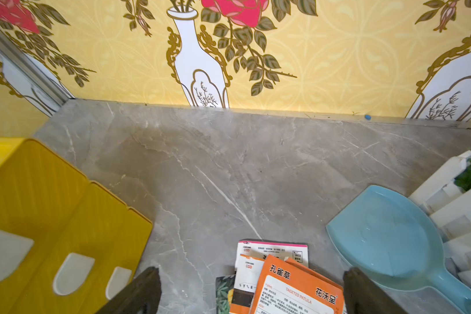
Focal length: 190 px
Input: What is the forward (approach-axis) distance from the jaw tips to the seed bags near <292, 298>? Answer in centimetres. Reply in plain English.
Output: Roughly 9.8 cm.
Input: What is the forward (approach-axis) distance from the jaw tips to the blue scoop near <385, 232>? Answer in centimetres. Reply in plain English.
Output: Roughly 17.4 cm.
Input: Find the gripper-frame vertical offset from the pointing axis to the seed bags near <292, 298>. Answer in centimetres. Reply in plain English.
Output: Go 17.7 cm down.
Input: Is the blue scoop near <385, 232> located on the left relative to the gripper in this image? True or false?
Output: false
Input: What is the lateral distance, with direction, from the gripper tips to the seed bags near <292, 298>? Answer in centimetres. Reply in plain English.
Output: For the seed bags near <292, 298>: 6.0 cm right.
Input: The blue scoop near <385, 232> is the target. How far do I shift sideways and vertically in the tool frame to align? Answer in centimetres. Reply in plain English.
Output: Shift 21.9 cm right and 13.9 cm down.
